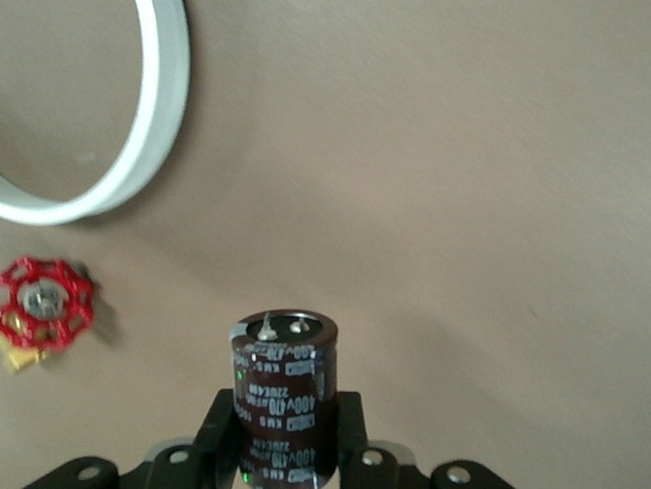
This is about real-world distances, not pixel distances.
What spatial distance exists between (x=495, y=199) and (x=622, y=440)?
0.393 ft

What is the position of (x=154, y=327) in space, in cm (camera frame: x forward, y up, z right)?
(27.0, -4.5, -9.4)

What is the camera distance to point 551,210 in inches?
7.91

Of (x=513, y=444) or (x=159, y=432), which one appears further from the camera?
(x=159, y=432)

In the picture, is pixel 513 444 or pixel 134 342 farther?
pixel 134 342

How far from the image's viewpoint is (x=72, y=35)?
243 mm

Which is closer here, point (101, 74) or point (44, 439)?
point (101, 74)

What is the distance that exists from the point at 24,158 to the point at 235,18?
0.145 metres

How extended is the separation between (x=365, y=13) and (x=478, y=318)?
13.8 centimetres

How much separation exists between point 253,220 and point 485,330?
118mm

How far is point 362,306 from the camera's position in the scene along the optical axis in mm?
233

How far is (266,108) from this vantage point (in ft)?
0.733

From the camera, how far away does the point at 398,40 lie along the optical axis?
20.2cm

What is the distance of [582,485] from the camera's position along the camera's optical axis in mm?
224

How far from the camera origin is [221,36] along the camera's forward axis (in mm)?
222

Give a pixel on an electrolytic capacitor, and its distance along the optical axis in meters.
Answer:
(282, 403), 0.132 meters

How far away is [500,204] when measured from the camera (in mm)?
206

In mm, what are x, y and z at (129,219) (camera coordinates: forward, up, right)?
(258, 13, -103)
